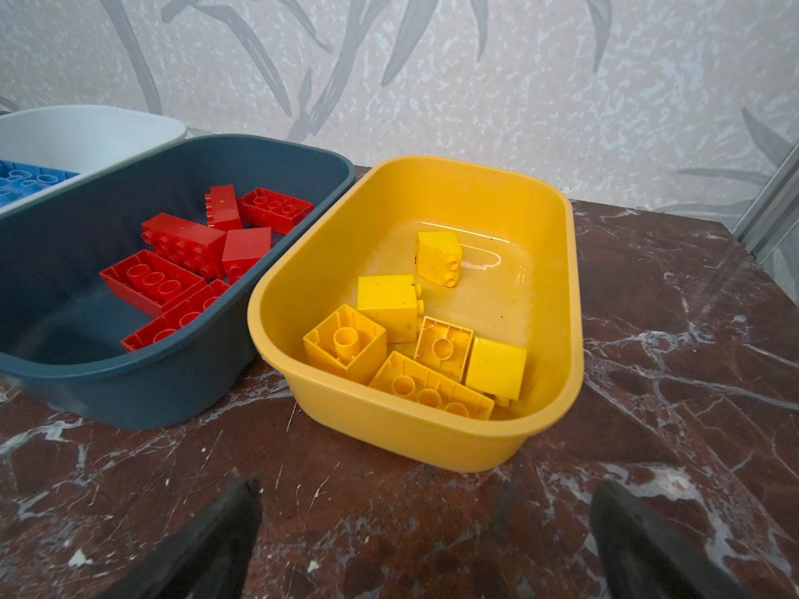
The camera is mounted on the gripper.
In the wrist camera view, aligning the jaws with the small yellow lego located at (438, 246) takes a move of 1 cm right and 1 cm up.
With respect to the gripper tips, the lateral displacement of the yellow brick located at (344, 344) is 4 cm left.
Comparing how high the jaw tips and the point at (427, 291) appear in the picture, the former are lower.
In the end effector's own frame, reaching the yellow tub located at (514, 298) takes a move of 7 cm right, 3 cm down and 19 cm forward.
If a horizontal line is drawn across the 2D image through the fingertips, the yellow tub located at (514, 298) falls above it.
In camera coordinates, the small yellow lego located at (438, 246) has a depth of 26 cm.
